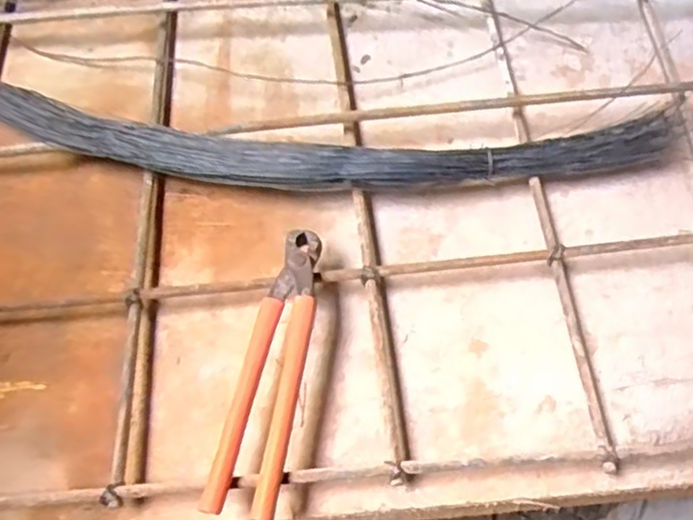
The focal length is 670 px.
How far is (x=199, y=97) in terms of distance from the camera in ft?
2.29

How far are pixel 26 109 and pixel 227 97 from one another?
0.17 meters

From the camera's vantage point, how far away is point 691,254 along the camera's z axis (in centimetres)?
56.5

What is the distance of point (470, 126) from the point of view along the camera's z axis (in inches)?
25.82

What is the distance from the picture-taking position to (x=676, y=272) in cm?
55.7

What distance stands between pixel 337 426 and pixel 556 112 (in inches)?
14.72

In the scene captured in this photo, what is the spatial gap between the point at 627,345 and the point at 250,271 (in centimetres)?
32.8

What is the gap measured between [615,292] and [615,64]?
0.27 m

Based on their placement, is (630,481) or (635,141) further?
(635,141)

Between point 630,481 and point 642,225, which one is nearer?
point 630,481

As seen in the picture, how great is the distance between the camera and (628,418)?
0.50 metres

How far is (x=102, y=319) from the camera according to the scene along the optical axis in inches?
22.97

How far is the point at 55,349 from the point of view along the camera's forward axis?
1.901ft

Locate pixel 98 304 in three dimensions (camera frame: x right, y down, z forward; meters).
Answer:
(-0.198, 0.040, 0.579)

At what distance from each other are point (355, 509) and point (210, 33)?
50.9 centimetres

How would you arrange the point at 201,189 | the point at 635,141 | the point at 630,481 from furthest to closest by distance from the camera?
the point at 201,189 → the point at 635,141 → the point at 630,481

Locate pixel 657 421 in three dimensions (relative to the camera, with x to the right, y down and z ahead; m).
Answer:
(0.249, 0.129, 0.493)

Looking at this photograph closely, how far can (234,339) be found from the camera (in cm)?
57.0

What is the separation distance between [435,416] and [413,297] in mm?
107

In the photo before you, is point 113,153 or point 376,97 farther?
point 376,97

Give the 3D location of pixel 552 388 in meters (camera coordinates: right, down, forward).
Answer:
(0.170, 0.105, 0.518)

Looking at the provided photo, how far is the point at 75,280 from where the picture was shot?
0.62 m

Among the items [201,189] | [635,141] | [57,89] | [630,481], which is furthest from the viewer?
[57,89]
